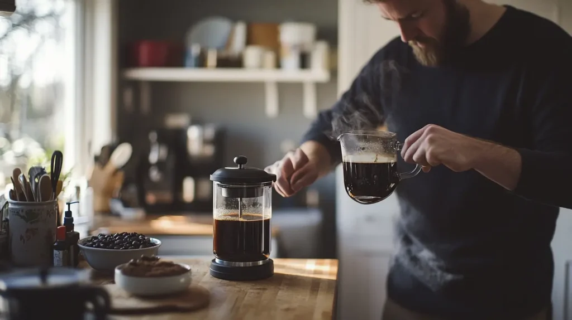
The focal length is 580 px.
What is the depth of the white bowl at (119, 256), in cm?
139.7
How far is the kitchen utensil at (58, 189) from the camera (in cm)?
153.3
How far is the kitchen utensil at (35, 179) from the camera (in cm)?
146.4
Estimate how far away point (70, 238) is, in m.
1.47
